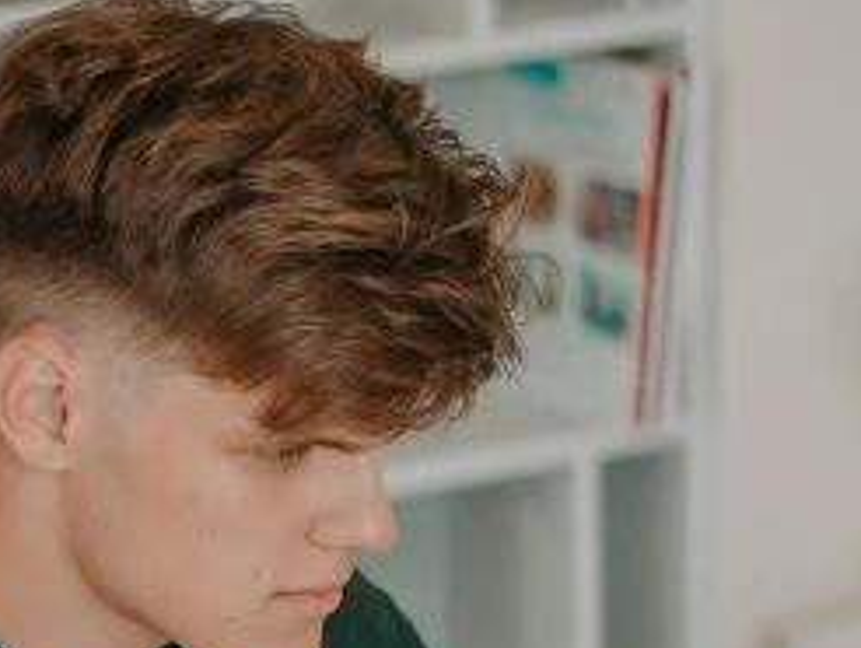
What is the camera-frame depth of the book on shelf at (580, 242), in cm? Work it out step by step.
Opposite edges: (592, 60), (592, 422)
Physical span across the line of sight ≈ 32.3 cm
Apparent span = 422 - 60 = 362 px
Focal length ≈ 3350 px
Distance from the camera = focal length · physical span / apparent span = 3350 · 32.3 / 362 = 298.9 cm
